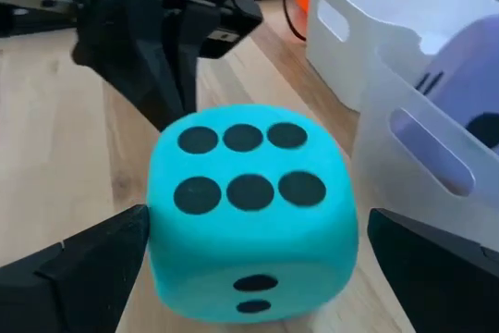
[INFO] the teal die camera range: 9.8 centimetres.
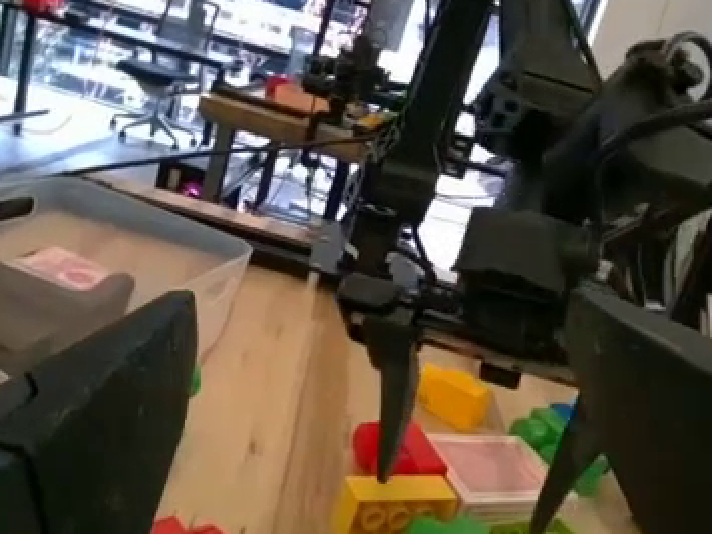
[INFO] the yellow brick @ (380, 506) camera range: 35.0 centimetres.
